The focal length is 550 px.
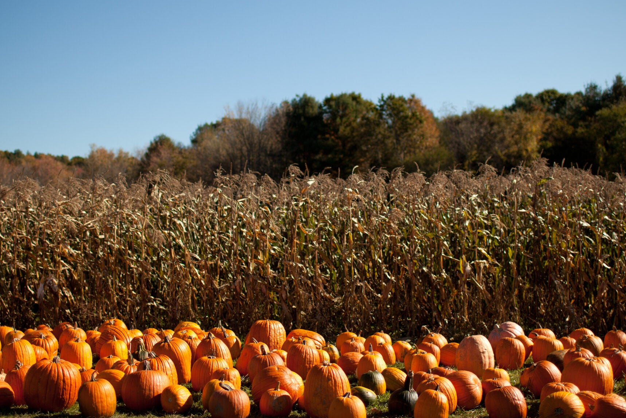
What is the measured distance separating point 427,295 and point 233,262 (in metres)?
2.19

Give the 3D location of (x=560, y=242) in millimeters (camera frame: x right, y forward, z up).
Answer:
(2620, 5828, -345)

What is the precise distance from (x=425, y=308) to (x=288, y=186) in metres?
2.16

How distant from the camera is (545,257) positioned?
6003 mm

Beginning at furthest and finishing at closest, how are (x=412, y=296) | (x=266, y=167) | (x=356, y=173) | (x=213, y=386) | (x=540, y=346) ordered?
(x=266, y=167) → (x=356, y=173) → (x=412, y=296) → (x=540, y=346) → (x=213, y=386)

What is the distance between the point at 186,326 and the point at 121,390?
1518mm

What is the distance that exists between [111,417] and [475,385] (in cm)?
257

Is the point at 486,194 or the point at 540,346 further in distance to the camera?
the point at 486,194

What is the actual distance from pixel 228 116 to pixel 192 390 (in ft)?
99.9

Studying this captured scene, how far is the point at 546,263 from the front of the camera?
589 cm

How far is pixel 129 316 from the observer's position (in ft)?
21.2

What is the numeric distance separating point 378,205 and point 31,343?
377cm

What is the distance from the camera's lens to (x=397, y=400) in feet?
12.7

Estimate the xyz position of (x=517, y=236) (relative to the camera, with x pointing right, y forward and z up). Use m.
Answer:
(2.21, 5.94, -0.29)

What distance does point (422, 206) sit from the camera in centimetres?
634

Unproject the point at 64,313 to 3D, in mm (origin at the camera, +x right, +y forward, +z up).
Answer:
(-2933, 6570, -1222)

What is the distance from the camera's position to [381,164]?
3097cm

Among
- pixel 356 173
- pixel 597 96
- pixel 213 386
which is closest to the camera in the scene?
pixel 213 386

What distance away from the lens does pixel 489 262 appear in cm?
585

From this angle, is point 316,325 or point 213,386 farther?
point 316,325

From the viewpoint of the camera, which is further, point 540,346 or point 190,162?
point 190,162

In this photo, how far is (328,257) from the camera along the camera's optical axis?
6212 mm

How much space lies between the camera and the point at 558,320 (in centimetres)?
591
